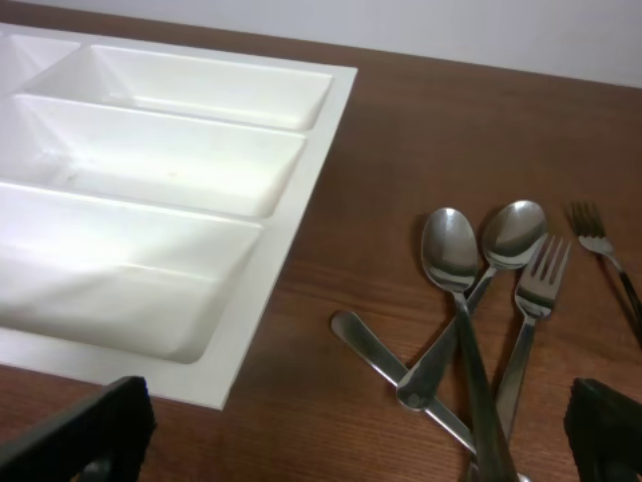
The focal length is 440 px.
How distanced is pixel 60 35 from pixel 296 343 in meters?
0.404

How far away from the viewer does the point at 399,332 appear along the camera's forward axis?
264 mm

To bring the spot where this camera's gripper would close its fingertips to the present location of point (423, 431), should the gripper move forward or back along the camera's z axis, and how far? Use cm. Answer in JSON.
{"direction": "forward", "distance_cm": 12.8}

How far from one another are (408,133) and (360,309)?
0.220m

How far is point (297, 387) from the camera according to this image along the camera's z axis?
0.240 meters

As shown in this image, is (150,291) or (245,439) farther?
(150,291)

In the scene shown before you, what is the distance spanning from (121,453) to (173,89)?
0.417 m

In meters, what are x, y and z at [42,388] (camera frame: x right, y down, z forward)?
(-0.148, 0.079, 0.242)

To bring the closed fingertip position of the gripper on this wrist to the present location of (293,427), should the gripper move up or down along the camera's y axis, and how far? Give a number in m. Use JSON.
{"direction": "down", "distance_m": 0.062}

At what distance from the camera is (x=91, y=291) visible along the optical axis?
0.930 ft

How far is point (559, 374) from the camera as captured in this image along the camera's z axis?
0.244m

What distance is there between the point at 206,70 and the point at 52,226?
210 mm

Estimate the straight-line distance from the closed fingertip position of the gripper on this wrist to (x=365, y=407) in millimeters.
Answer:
149

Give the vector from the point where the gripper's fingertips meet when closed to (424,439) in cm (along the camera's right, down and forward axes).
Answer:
(4.6, 6.8, 12.5)

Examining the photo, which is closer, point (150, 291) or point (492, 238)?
point (150, 291)

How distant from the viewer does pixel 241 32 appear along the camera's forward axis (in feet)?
1.941

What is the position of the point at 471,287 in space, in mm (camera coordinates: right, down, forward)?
(103, 31, 288)

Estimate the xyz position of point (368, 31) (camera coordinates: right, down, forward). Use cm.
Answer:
(6.2, -27.1, 55.7)

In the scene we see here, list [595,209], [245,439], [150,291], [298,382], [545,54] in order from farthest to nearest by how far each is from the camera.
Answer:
[545,54], [595,209], [150,291], [298,382], [245,439]

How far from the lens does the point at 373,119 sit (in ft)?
1.440

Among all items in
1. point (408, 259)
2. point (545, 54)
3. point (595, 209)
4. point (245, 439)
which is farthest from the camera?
point (545, 54)

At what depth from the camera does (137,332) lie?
0.262m

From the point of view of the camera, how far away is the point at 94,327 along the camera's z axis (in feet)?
0.867

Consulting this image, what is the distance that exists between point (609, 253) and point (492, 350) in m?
0.139

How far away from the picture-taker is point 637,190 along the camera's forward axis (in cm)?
36.7

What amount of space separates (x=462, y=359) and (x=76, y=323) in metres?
0.228

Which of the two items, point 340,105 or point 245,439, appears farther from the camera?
point 340,105
